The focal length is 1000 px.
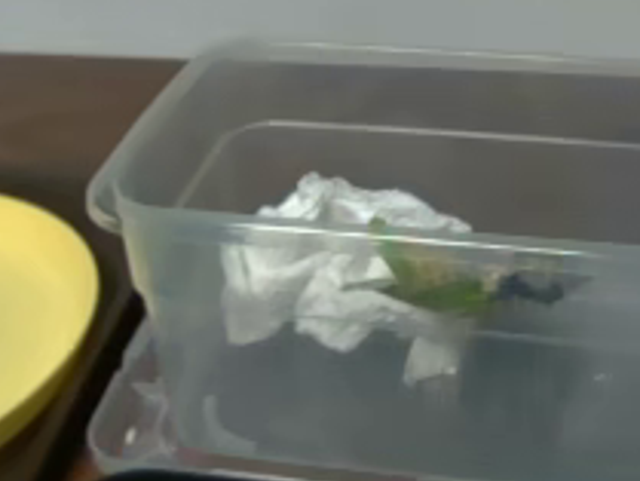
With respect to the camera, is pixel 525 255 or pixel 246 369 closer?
pixel 525 255

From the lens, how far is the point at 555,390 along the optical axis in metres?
0.288

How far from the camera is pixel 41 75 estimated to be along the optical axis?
61.4cm

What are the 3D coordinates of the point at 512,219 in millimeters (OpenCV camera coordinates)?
(77, -9, 390)

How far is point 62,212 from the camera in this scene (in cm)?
46.8

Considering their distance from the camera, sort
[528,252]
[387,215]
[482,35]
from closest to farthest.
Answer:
[528,252] < [387,215] < [482,35]

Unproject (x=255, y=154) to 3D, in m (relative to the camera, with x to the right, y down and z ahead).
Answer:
(-0.023, -0.033, 0.380)

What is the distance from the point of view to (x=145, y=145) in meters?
0.309

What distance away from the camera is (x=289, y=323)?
11.69 inches

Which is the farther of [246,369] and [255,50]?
[255,50]

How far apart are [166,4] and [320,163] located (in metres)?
0.260

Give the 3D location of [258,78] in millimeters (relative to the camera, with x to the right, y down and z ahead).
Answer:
(-21, -60, 371)

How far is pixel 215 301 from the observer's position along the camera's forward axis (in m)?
0.298

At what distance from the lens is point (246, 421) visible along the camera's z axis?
325 millimetres

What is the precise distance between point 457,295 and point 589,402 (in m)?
0.054

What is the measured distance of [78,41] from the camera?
0.630 meters

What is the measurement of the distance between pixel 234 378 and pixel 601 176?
161mm

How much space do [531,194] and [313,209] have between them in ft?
0.287

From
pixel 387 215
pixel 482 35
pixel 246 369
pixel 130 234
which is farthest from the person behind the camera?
pixel 482 35

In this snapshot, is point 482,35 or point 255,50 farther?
point 482,35

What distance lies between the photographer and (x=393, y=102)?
1.232 ft

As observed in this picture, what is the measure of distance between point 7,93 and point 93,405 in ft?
0.928

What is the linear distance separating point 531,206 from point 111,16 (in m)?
0.333
